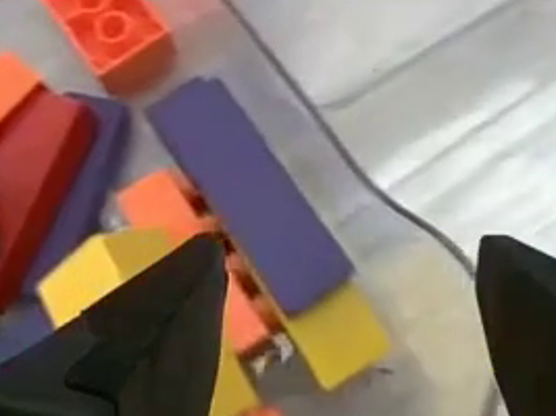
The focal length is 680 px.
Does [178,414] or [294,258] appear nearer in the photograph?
[178,414]

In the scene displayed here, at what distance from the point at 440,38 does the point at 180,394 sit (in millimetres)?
225

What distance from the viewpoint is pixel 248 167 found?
8.49 inches

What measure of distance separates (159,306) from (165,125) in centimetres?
15.0

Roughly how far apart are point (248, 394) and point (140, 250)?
0.053 m

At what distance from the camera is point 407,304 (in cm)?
24.6

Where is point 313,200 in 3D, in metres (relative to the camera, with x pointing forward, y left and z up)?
(0.256, -0.013, 0.003)

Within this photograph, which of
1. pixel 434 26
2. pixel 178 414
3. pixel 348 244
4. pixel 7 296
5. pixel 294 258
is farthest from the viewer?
pixel 434 26

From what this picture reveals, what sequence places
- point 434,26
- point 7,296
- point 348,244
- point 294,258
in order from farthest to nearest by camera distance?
point 434,26, point 348,244, point 7,296, point 294,258

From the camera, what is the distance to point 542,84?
0.266 m

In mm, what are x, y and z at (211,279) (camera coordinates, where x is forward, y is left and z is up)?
(93, 9, -10)

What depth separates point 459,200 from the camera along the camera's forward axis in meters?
0.255

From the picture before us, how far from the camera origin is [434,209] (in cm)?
25.4

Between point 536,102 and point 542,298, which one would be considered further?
point 536,102

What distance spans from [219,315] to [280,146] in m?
0.165

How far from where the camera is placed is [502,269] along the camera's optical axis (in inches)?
3.69

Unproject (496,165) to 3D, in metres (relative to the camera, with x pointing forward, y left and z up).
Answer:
(0.258, -0.083, 0.017)

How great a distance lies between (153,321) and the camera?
0.075m

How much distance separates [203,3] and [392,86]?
0.286ft

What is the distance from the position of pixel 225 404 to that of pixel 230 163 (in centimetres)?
7.3

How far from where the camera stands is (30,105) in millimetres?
235

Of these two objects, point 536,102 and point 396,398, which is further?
point 536,102

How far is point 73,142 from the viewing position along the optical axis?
235 millimetres
